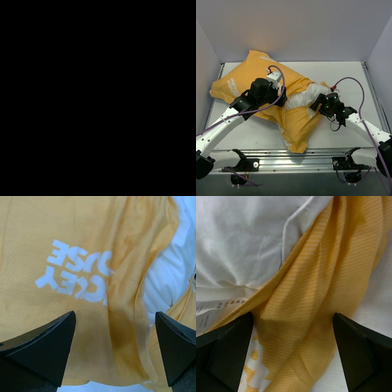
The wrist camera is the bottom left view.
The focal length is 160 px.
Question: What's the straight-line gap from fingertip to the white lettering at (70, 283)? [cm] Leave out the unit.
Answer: 6.5

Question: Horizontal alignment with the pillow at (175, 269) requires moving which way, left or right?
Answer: right

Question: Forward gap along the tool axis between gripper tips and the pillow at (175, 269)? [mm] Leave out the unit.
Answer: 77

